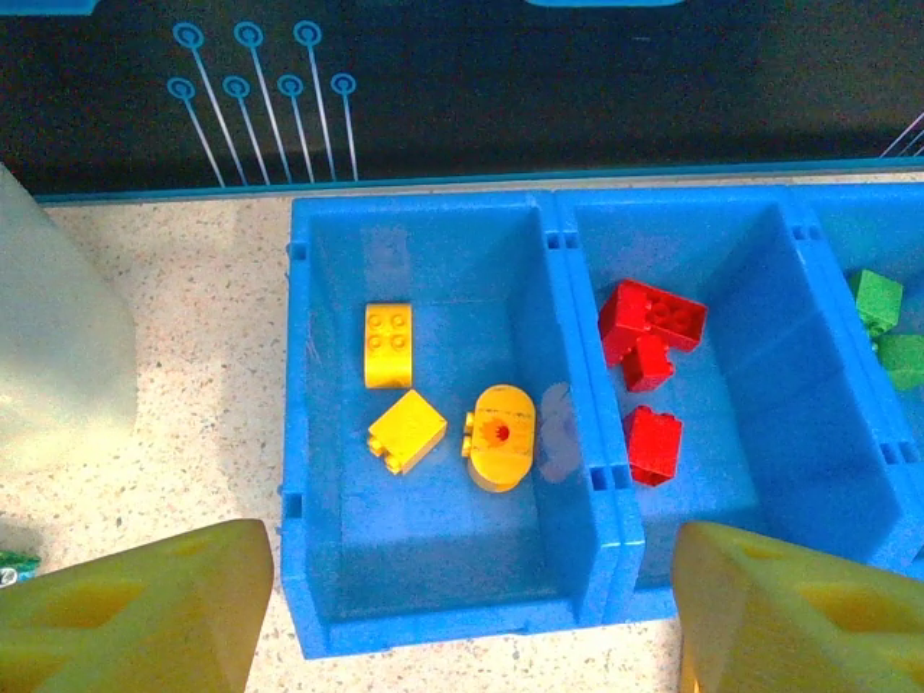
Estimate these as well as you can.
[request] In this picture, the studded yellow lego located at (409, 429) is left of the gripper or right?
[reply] My answer: left.
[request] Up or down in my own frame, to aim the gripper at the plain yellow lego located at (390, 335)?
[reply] You'd move down.
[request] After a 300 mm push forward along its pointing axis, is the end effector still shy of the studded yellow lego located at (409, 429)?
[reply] no
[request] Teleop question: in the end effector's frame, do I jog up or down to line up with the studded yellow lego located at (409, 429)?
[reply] Go down.
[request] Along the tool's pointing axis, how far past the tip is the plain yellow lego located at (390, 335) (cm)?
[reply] Roughly 28.0 cm.
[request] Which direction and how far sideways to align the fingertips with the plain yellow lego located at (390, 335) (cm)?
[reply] Maybe 5.6 cm to the left.
